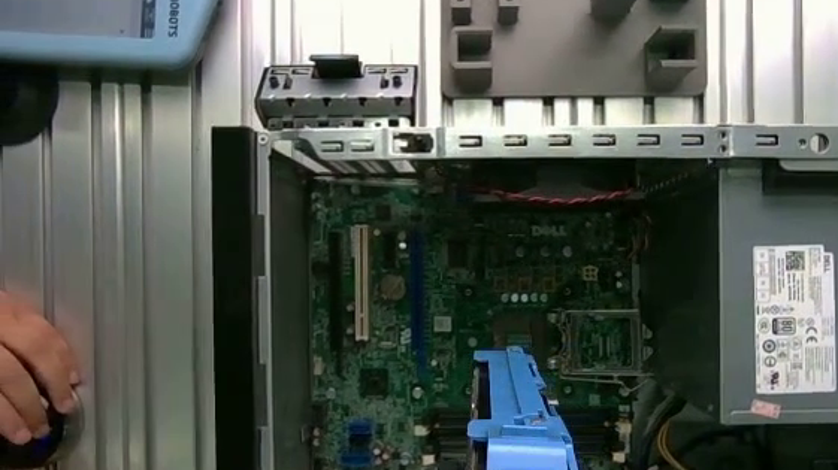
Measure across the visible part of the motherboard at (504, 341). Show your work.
True span ≈ 24.3 cm
Edge pixels: (313, 343), (642, 341)
Apparent span = √((642 − 313)² + (343 − 341)²) = 329 px
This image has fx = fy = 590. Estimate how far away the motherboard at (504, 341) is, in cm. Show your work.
Depth = focal length × true span / apparent span = 590 × 24.3 / 329 = 43.6 cm
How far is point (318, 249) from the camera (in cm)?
44.3
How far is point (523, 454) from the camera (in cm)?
12.4
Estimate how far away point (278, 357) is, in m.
0.324
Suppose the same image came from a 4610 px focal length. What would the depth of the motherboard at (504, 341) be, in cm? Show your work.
Depth = focal length × true span / apparent span = 4610 × 24.3 / 329 = 340.5 cm
